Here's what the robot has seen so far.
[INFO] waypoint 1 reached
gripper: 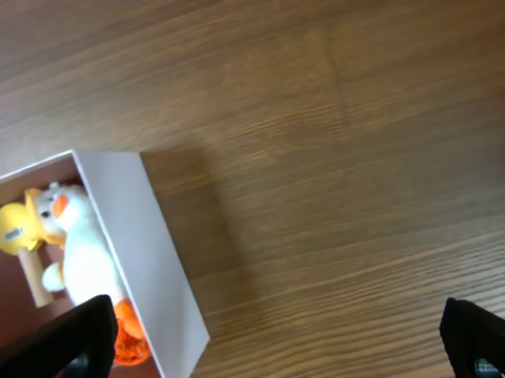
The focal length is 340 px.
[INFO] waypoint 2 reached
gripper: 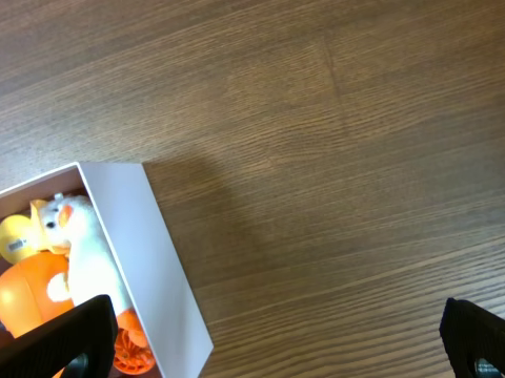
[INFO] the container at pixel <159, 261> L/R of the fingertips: left
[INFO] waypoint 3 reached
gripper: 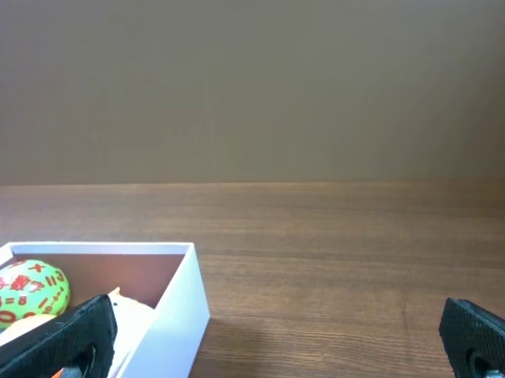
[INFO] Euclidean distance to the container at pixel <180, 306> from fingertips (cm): 21.1
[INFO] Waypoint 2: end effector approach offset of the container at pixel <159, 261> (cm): 16.4
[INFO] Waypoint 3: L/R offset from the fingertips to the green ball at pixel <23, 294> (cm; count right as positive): -22.1
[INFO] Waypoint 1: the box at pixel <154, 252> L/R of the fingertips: left
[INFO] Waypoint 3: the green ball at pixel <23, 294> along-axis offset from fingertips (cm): 14.6
